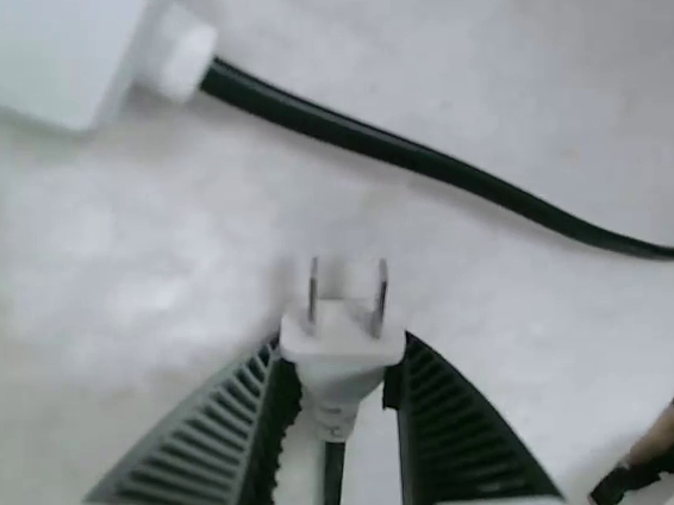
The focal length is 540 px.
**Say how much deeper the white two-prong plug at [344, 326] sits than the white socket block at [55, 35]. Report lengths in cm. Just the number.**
4.7

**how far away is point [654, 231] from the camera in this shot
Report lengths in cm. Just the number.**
13.5

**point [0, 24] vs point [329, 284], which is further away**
point [329, 284]

